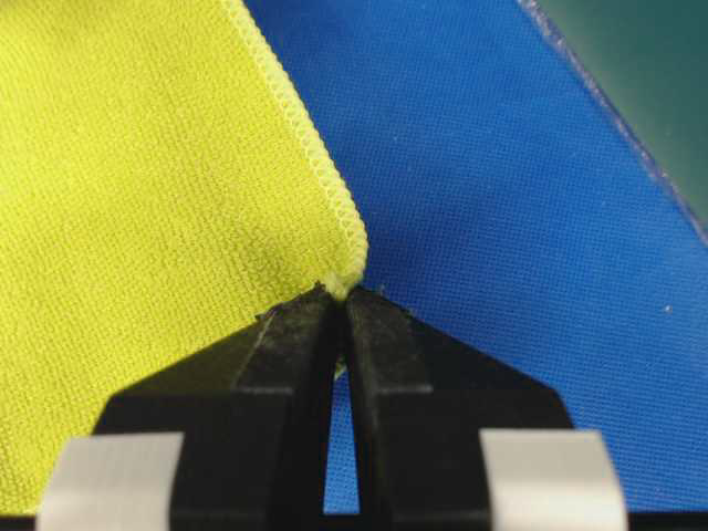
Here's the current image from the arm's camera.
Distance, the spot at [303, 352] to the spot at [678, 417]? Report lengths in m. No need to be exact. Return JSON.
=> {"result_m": 0.14}
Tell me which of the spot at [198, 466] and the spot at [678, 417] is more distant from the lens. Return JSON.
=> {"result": "spot at [678, 417]"}
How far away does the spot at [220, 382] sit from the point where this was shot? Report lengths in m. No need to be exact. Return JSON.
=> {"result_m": 0.09}
